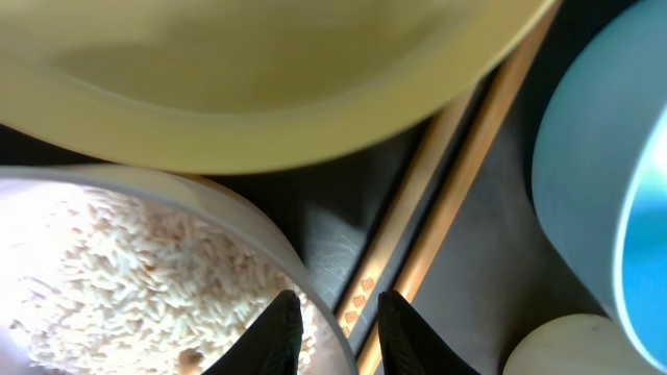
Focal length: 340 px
Camera-to-surface at (438, 183) range? (in metres)

0.11 m

Camera-to-surface at (477, 189) range? (in metres)

0.12 m

Camera-to-surface at (639, 248) range? (in metres)

0.13 m

Camera-to-surface at (406, 168) range? (in metres)

0.11 m

